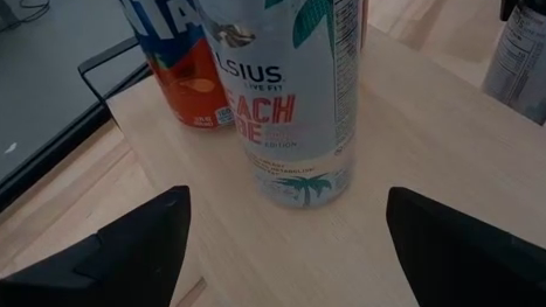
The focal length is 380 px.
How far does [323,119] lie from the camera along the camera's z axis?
14.4 centimetres

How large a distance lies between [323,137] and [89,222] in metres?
0.321

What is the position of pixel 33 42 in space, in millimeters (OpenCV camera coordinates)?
(-1402, -649, 2121)

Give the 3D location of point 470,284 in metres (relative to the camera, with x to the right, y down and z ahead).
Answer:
(0.038, 0.025, 0.074)

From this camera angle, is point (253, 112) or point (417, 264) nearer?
point (417, 264)

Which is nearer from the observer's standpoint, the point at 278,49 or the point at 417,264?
the point at 417,264

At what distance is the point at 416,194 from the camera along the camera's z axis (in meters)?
0.102

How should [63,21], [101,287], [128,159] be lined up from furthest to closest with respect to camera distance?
[63,21], [128,159], [101,287]

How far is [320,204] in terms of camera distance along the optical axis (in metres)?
0.195

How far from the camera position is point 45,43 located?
2.096 metres

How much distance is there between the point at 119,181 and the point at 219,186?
0.236m

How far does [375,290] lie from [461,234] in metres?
0.107

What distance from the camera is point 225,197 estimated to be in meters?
0.211

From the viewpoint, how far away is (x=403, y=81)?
0.247m

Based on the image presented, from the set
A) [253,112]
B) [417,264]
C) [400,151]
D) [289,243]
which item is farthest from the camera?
[400,151]

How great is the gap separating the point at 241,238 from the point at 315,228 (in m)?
0.038

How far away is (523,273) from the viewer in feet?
0.205

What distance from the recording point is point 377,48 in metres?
0.268

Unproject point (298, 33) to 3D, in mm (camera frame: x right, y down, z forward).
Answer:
(7, -35, 110)

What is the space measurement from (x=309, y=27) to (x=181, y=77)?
0.356 feet

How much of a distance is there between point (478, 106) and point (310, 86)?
149 mm

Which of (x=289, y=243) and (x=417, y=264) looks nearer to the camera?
(x=417, y=264)

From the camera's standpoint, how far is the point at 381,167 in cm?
21.1
